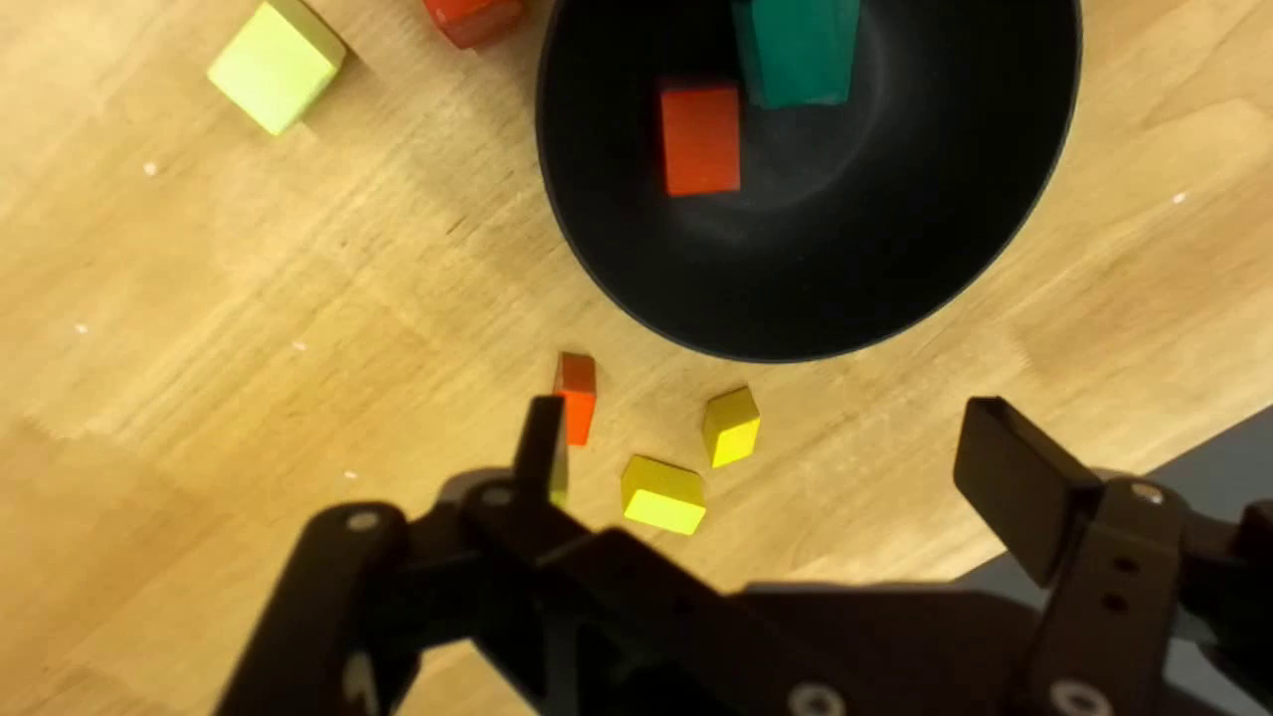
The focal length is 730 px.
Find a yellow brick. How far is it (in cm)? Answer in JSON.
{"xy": [731, 421], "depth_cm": 33.5}
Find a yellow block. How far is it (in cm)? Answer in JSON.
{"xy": [664, 503], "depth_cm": 34.7}
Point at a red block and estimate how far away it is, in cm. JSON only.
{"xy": [700, 110], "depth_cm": 24.7}
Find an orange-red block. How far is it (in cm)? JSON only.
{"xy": [577, 369], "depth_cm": 32.5}
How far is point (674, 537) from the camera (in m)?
0.397
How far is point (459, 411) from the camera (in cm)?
34.7
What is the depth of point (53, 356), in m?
0.318
